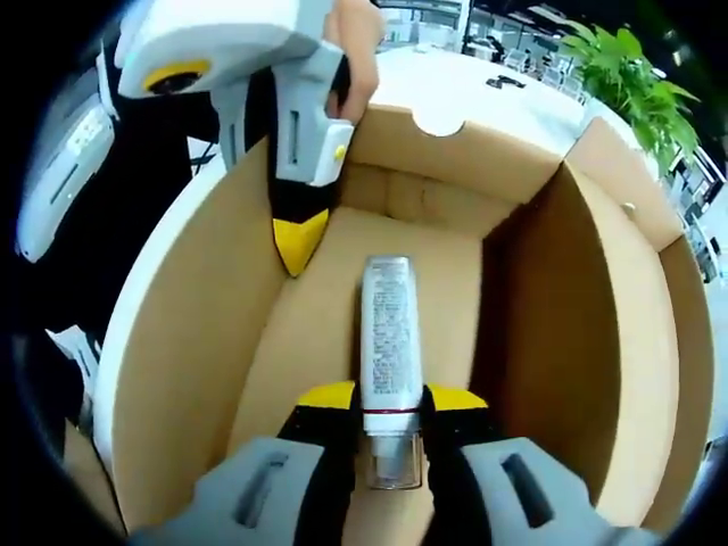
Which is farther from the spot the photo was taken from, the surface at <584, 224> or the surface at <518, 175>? The surface at <518, 175>.
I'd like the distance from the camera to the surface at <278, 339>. 13.6 centimeters.
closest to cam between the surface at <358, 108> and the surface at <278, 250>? The surface at <358, 108>.
